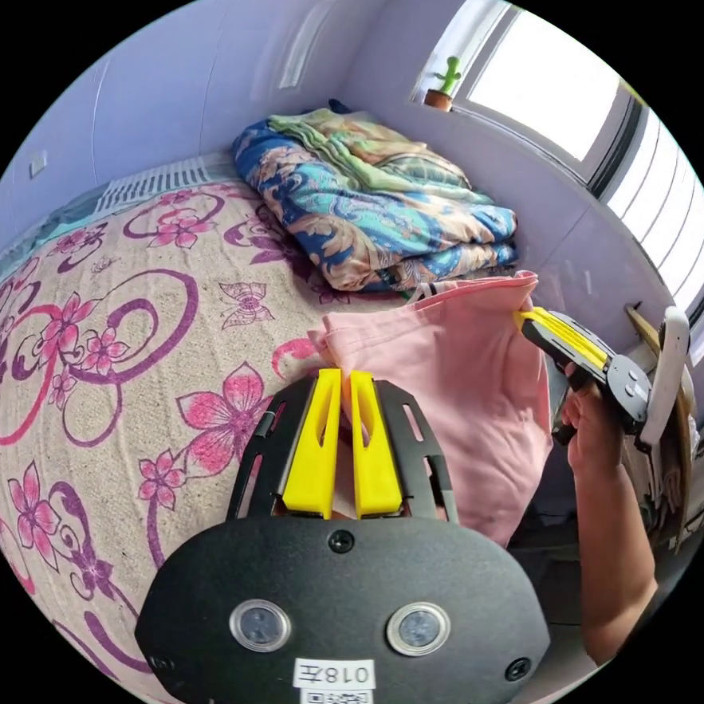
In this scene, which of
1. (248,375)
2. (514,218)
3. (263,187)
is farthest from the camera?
(514,218)

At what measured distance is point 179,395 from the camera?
21.5 centimetres

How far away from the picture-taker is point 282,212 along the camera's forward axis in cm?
43.4

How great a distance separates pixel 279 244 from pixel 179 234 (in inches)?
9.12

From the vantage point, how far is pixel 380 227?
1.244 feet

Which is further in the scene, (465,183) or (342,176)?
(465,183)

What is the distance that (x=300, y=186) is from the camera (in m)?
0.410

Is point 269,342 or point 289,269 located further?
point 289,269

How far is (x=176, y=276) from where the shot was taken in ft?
1.004

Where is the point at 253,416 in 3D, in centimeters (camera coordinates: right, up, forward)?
(-11.3, -7.2, 23.3)

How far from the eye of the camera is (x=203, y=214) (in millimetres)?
420

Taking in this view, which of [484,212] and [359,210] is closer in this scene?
[359,210]

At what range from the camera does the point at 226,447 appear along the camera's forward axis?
8.02 inches

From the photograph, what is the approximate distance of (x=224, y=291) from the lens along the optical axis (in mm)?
322

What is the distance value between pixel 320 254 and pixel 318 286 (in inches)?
2.27

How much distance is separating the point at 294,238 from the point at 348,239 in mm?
156

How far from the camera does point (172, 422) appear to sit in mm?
195

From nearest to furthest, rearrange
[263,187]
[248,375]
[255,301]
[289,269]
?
[248,375]
[255,301]
[289,269]
[263,187]

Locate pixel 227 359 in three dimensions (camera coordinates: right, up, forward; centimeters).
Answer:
(-16.0, -0.8, 26.3)

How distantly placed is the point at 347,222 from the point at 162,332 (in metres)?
0.352

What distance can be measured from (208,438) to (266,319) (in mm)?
187

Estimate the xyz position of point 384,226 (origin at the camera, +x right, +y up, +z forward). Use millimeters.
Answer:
(61, 236, 382)

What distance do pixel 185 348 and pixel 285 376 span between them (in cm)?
14.5
